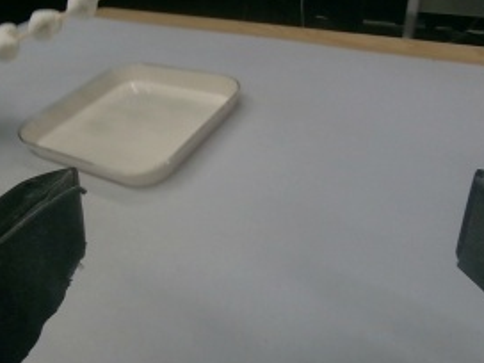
Question: Compared to 0.97 cm, is the marshmallow seen at column 47, row 18 wider? Answer yes or no.
Answer: Yes

Question: Tell me how far it is between the tray seen at column 121, row 130 and the marshmallow seen at column 47, row 18. Measure in centimetres. Use a full sentence.
Answer: The marshmallow seen at column 47, row 18 lies at a distance from the tray seen at column 121, row 130 of about 10.1 cm.

